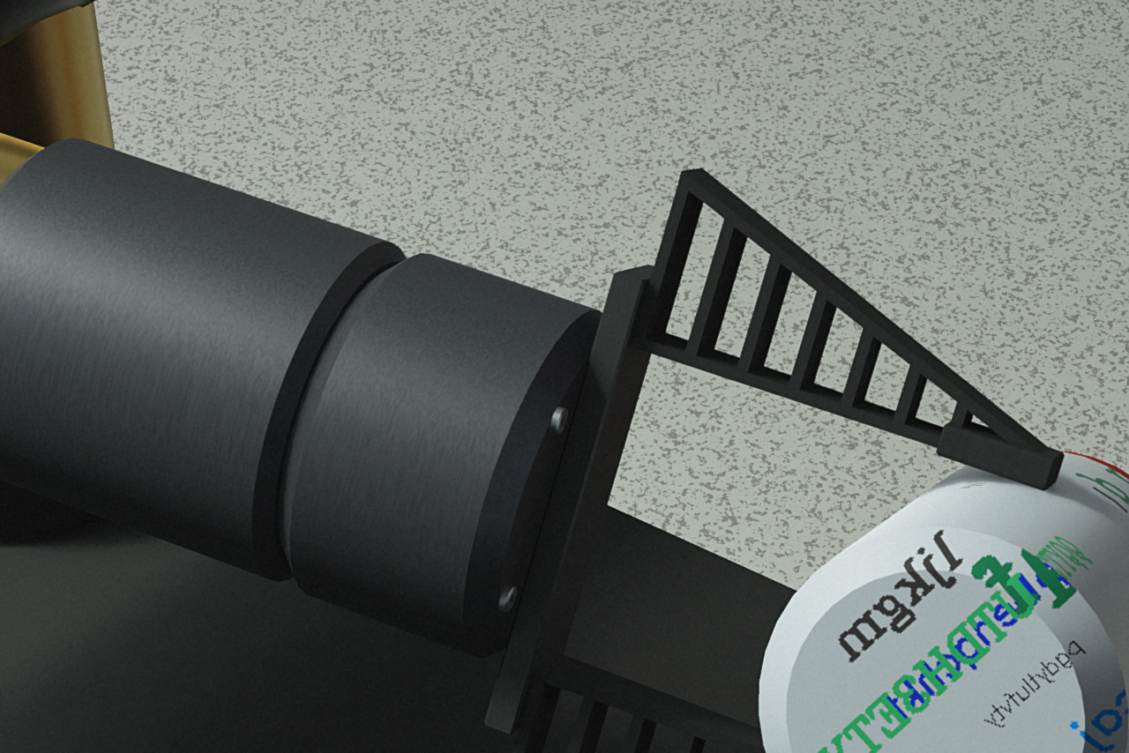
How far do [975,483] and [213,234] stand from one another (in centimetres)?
14.6

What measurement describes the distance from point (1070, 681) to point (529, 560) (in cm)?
11.9

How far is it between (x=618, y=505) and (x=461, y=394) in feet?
3.856

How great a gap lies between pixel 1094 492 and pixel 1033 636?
8.0 cm

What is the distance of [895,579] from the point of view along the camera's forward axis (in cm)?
49.8

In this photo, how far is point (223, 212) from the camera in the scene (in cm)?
58.3

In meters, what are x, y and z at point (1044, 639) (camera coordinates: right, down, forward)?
(0.075, 0.041, 0.492)

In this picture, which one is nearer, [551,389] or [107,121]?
[551,389]

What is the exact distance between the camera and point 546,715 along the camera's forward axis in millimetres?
588

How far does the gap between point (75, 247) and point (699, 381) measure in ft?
4.064

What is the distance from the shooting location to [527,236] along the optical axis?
190.5 centimetres

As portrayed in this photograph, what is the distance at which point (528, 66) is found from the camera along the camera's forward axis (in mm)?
2037

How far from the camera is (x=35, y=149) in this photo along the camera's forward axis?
60.7cm

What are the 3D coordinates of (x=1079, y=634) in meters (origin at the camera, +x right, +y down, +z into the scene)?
(0.081, 0.041, 0.493)

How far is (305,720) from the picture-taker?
0.720 metres

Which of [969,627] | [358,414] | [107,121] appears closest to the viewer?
[969,627]

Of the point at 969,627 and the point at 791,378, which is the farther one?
the point at 791,378

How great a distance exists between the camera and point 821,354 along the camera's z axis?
56.9 cm

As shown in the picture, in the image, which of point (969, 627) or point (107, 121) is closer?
point (969, 627)

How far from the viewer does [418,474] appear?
1.814ft

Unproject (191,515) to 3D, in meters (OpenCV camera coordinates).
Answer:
(-0.068, 0.025, 0.575)

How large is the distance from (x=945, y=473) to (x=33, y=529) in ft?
3.400

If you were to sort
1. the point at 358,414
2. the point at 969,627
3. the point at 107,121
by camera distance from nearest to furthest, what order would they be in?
the point at 969,627 < the point at 358,414 < the point at 107,121
